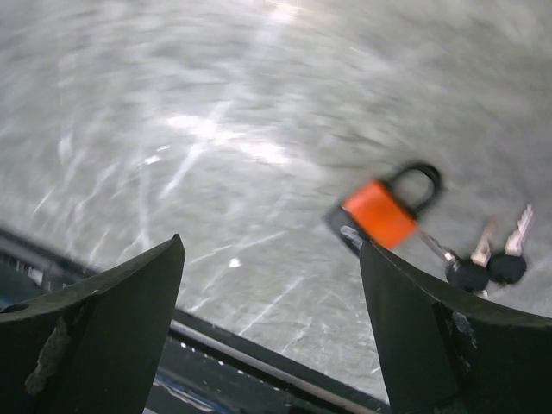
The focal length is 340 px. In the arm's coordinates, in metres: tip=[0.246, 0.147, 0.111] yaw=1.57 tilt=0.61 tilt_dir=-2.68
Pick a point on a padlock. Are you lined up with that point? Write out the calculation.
Padlock: at (373, 213)
Where the gripper would land if it went straight down: (318, 186)
Gap right in the picture ≈ 0.040 m
Gap up in the picture ≈ -0.009 m
Picture right, in the arm's axes = (cos(yaw), sin(yaw)) = (cos(1.57), sin(1.57)) = (0.001, 1.000)
Picture up, in the arm's axes = (-sin(yaw), cos(yaw)) = (-1.000, 0.001)
Move = gap right × picture right + gap up × picture up = 0.040 × (0.001, 1.000) + (-0.009) × (-1.000, 0.001) = (0.009, 0.040) m
New position = tip + move = (0.246, 0.147) + (0.009, 0.040) = (0.255, 0.187) m
Distance to move = √(0.009² + 0.040²) = 0.041 m
Lined up (within 0.02 m)? 0.041 ≥ 0.02, so no
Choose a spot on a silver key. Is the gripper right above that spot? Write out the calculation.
Silver key: at (512, 247)
Where the gripper would land if it went straight down: (318, 186)
Gap right in the picture ≈ 0.127 m
Gap up in the picture ≈ -0.031 m
Picture right, in the arm's axes = (cos(yaw), sin(yaw)) = (cos(1.57), sin(1.57)) = (0.001, 1.000)
Picture up, in the arm's axes = (-sin(yaw), cos(yaw)) = (-1.000, 0.001)
Move = gap right × picture right + gap up × picture up = 0.127 × (0.001, 1.000) + (-0.031) × (-1.000, 0.001) = (0.031, 0.127) m
New position = tip + move = (0.246, 0.147) + (0.031, 0.127) = (0.277, 0.274) m
Distance to move = √(0.031² + 0.127²) = 0.131 m
Lined up (within 0.02 m)? 0.131 ≥ 0.02, so no
